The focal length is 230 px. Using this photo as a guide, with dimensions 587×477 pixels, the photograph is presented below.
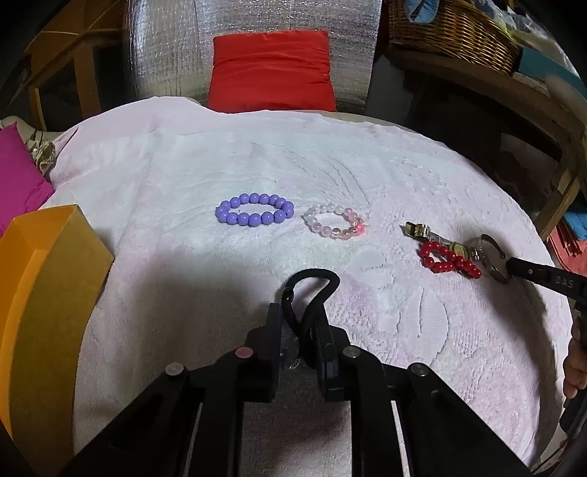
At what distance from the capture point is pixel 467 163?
34.8cm

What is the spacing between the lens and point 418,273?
15.5 centimetres

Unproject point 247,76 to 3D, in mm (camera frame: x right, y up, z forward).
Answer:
(-137, 535, 524)

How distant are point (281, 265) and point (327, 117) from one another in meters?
0.435

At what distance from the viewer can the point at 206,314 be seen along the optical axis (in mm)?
126

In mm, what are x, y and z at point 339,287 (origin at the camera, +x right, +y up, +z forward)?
(30, -23, 143)

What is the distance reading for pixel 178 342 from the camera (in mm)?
112

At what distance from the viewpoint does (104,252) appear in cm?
13.4

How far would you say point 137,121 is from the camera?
35.1 cm

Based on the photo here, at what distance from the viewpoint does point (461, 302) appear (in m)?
0.141

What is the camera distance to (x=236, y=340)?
118 mm

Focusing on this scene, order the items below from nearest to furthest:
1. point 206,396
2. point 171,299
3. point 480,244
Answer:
point 206,396 → point 171,299 → point 480,244

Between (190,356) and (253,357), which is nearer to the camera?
(253,357)

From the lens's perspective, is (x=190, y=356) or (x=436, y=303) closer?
(x=190, y=356)

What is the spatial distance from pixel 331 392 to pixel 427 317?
103 mm

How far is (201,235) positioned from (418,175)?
0.913 ft

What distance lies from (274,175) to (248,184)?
3.2 centimetres

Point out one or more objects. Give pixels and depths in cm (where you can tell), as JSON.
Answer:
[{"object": "red bead bracelet", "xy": [449, 259]}, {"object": "purple bead bracelet", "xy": [254, 214]}, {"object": "black hair tie", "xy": [312, 284]}, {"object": "orange-yellow open box", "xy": [48, 278]}, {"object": "wicker basket", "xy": [451, 29]}, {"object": "pale pink towel", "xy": [183, 165], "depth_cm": 25.1}]
